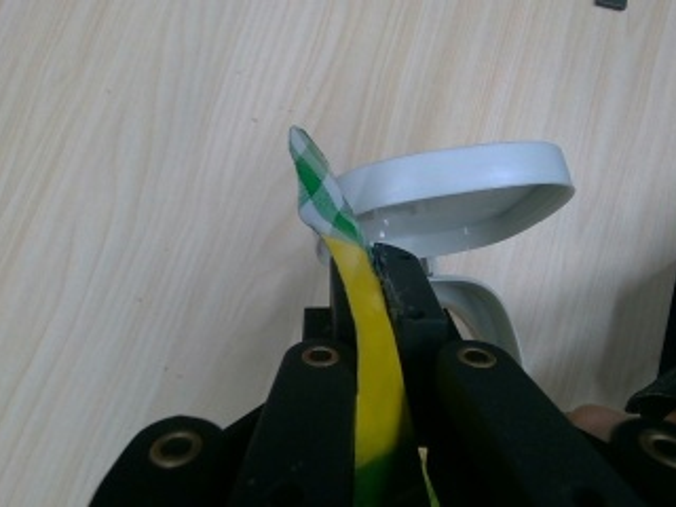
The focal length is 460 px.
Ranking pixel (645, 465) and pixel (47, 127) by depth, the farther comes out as pixel (47, 127).
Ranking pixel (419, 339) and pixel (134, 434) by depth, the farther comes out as pixel (134, 434).
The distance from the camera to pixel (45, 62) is 11.8 in.
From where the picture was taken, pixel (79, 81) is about 11.7 in away.
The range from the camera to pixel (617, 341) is 11.3 in.
